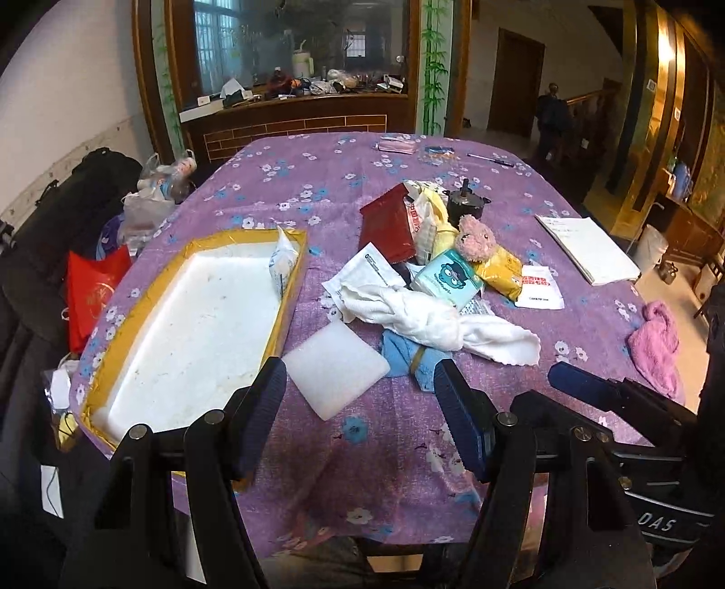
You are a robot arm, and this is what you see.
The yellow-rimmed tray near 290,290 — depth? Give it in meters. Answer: 0.255 m, roughly.
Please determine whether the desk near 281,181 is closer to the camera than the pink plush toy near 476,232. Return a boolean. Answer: False
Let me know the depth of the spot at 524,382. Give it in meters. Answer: Roughly 0.227 m from the viewpoint.
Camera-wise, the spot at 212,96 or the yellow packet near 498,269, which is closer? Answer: The closer one is the yellow packet near 498,269.
